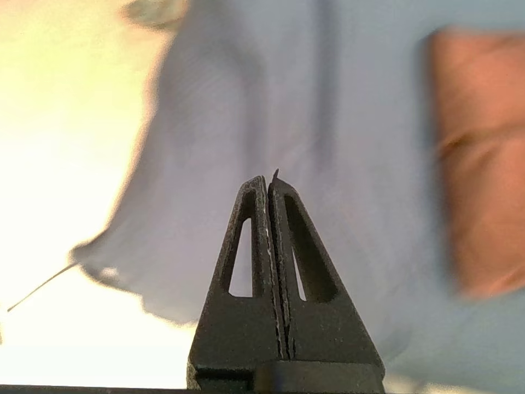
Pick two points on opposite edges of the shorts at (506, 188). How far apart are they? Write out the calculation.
Actual size ≈ 28.2 cm
Opposite edges: (506, 32), (506, 292)
Size in pixels = 292 - 32 = 260 px
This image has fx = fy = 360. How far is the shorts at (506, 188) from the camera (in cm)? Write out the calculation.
Depth = focal length * actual size / size in pixels = 360 * 28.2 / 260 = 39.0 cm
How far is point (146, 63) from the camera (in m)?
1.00
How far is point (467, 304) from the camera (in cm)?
38.3
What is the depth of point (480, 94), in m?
0.36
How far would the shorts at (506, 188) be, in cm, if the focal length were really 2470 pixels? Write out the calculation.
Depth = focal length * actual size / size in pixels = 2470 * 28.2 / 260 = 267.9 cm
